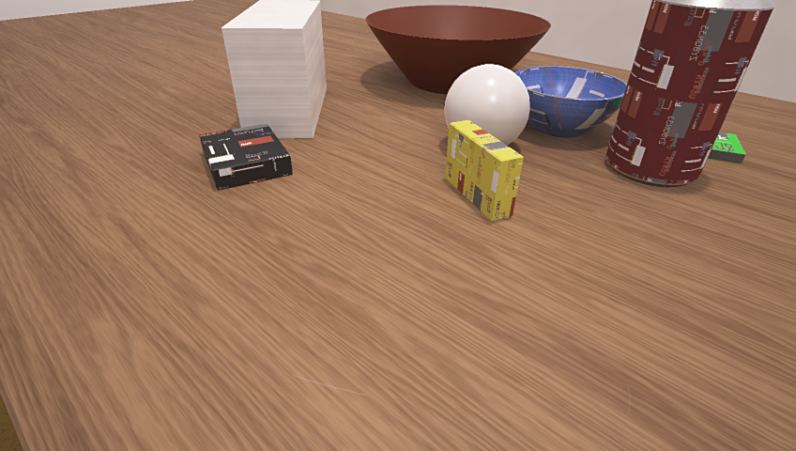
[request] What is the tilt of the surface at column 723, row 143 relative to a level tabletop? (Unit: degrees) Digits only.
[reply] 0
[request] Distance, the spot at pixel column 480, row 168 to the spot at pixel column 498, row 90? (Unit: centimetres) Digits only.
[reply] 7.8
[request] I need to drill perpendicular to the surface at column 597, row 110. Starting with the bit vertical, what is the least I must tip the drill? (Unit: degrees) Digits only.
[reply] 71
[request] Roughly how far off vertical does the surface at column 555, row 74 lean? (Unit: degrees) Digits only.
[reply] 15
